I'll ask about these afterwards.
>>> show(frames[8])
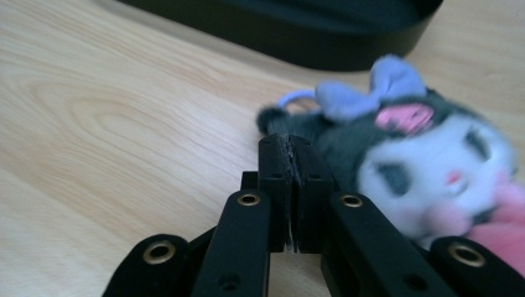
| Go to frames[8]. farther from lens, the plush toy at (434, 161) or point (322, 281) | point (322, 281) |
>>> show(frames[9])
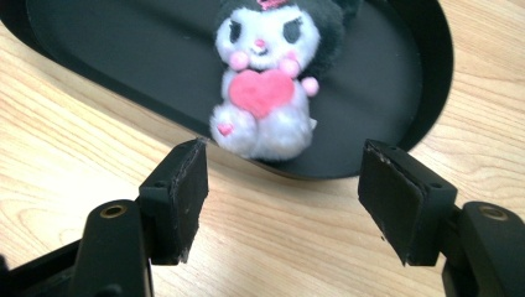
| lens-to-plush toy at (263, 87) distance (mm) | 136 |
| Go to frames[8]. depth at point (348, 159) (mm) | 90 |
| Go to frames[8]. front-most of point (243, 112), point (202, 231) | point (202, 231) |
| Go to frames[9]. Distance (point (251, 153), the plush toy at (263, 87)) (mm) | 35 |
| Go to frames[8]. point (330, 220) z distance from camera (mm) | 70 |
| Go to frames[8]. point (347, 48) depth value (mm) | 160 |
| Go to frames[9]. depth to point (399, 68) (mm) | 184 |
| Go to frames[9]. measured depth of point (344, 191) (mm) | 171 |
